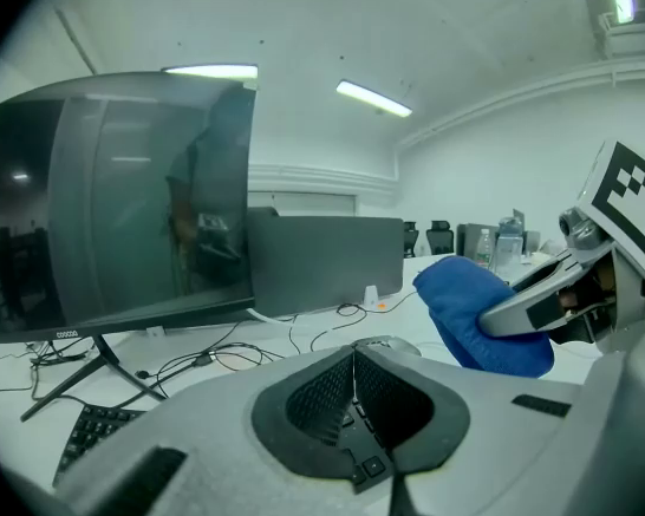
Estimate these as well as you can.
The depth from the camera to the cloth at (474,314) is 0.12 m.
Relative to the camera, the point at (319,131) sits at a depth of 2.89 m.
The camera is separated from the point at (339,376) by 0.09 m.
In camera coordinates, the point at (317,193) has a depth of 3.51 m.
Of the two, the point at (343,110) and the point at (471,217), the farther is the point at (343,110).
